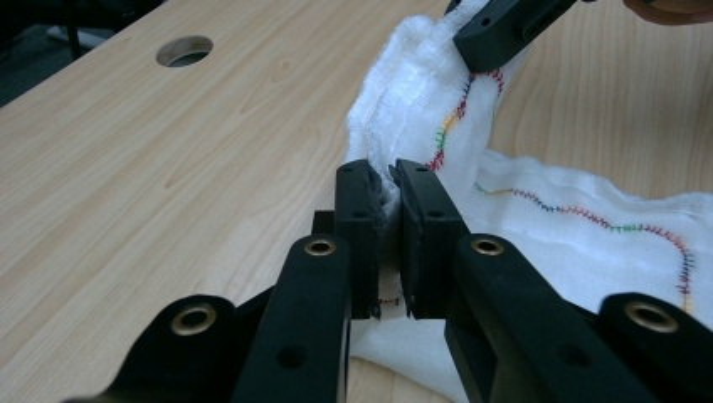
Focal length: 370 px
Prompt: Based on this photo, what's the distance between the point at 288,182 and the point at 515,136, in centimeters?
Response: 14.8 centimeters

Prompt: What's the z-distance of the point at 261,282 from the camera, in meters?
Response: 0.185 meters

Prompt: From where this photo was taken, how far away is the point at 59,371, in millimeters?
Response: 165 millimeters

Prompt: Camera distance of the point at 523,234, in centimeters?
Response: 18.8 centimeters

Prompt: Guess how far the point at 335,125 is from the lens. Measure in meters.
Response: 0.251 meters

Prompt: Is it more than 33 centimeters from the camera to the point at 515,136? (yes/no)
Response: no

